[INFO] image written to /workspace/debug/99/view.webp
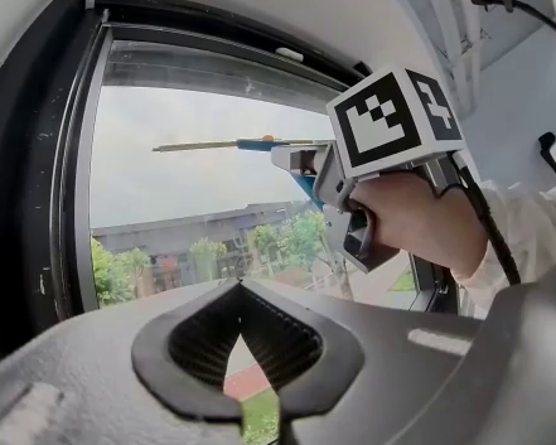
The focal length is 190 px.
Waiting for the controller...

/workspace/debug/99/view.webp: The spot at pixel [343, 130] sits 13.4 cm from the camera.
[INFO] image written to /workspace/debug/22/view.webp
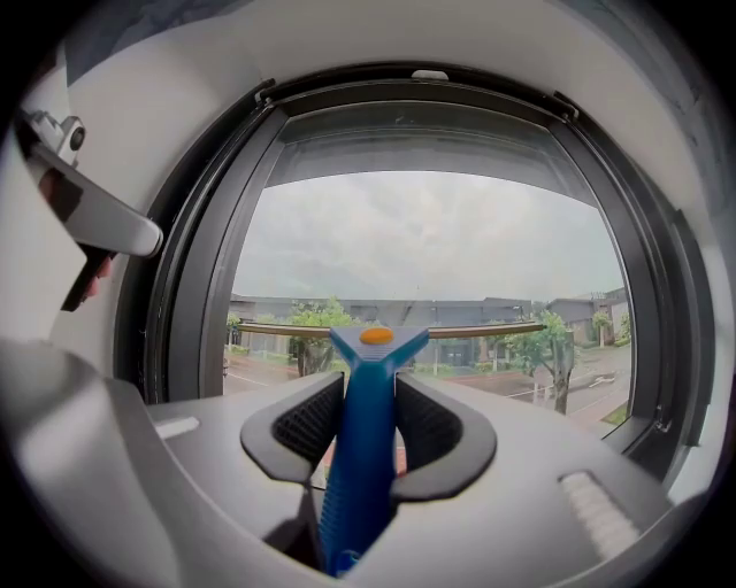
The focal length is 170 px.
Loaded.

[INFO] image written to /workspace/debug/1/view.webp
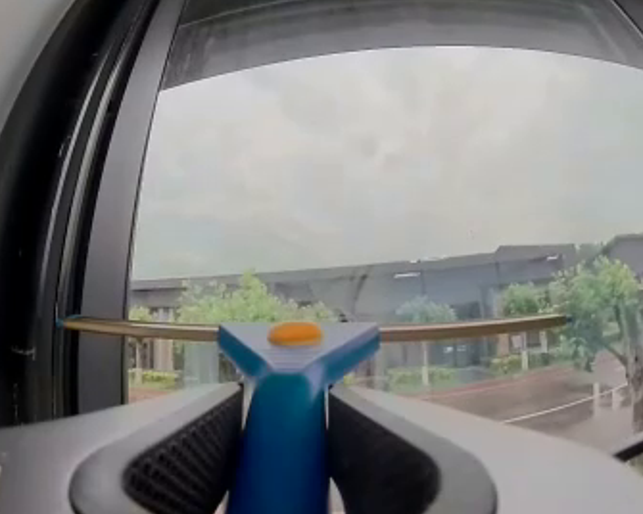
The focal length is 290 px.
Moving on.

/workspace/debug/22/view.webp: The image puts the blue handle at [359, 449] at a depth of 6.9 cm.
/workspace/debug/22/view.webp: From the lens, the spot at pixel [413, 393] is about 7.9 cm away.
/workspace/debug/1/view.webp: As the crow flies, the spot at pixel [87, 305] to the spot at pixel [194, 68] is 34.1 cm.
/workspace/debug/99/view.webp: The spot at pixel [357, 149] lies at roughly 13.0 cm from the camera.
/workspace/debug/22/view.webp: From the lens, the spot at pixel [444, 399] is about 6.3 cm away.
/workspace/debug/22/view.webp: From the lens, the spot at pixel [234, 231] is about 26.3 cm away.
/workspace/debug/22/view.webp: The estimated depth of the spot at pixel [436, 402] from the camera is 6.3 cm.
